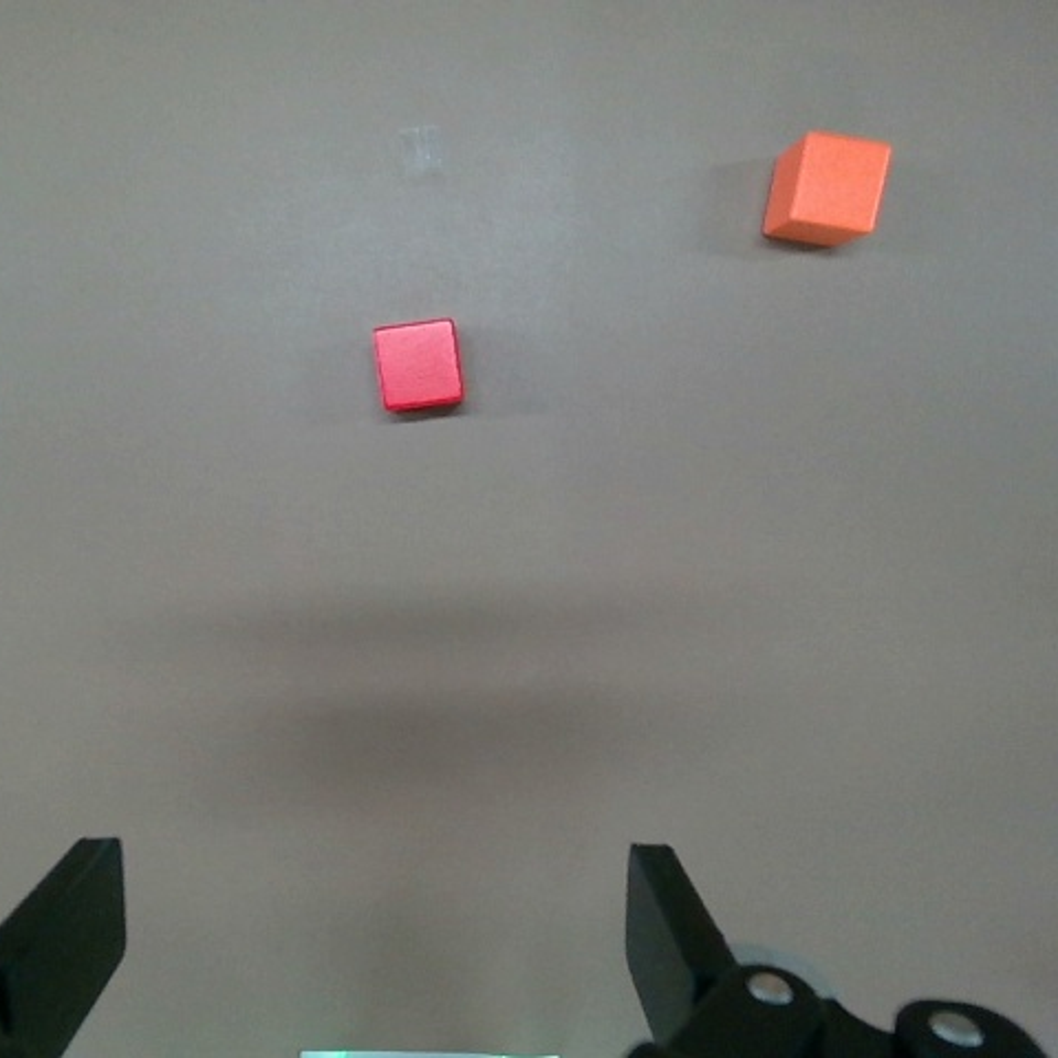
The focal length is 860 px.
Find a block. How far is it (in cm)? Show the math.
Location: (829, 177)
Endpoints: (774, 179), (880, 200)
Size in the image = √((880 - 774)² + (200 - 179)²) = 108 px
Physical size ≈ 6.1 cm
Depth = focal length · physical size / size in the image = 860 · 6.1 / 108 = 48.6 cm
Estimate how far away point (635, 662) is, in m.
0.58
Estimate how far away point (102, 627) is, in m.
0.59
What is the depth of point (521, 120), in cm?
52.8
